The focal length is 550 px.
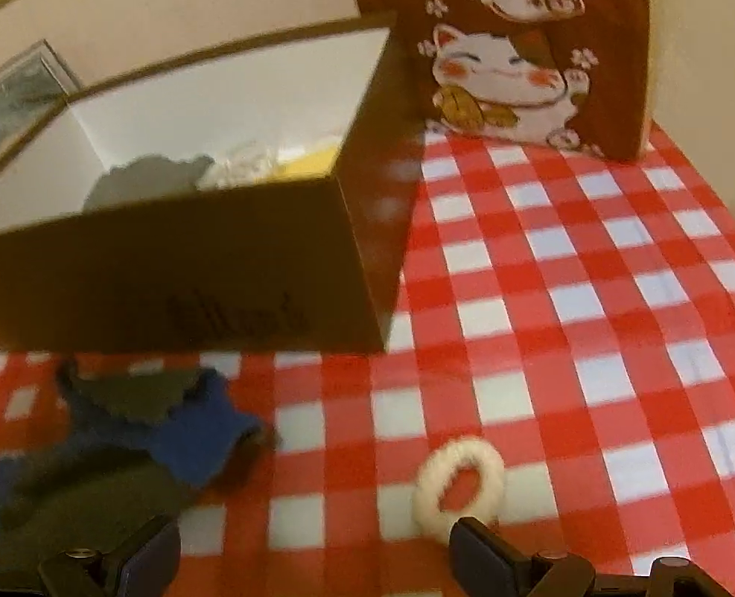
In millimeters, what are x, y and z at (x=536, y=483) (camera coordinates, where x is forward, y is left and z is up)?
(241, -80, -83)

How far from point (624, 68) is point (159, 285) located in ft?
1.125

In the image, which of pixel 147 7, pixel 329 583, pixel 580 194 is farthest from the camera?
pixel 147 7

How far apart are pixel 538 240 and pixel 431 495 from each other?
0.195m

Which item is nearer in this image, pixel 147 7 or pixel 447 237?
pixel 447 237

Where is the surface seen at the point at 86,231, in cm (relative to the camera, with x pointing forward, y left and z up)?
(27.4, 15.0, 4.1)

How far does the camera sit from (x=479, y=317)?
32.0 cm

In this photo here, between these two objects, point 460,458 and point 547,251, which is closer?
point 460,458

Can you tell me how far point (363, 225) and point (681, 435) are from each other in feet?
0.621

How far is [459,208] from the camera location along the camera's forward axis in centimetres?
39.7

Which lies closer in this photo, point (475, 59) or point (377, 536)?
point (377, 536)

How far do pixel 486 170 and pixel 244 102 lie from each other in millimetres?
222

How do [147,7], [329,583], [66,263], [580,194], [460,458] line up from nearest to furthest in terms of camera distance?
[329,583] < [460,458] < [66,263] < [580,194] < [147,7]

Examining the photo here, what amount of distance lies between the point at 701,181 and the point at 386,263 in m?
0.267

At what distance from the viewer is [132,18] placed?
1.889 feet

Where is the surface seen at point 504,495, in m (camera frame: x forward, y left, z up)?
(0.233, -0.063, -0.086)

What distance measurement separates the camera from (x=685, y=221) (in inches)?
13.54

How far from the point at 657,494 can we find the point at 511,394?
0.092m

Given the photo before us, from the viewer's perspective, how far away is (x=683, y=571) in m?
0.076

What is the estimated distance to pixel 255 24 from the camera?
599 mm

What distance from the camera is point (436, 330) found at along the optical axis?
0.320 meters

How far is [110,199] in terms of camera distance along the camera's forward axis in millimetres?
466

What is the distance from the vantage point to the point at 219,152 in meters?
0.521
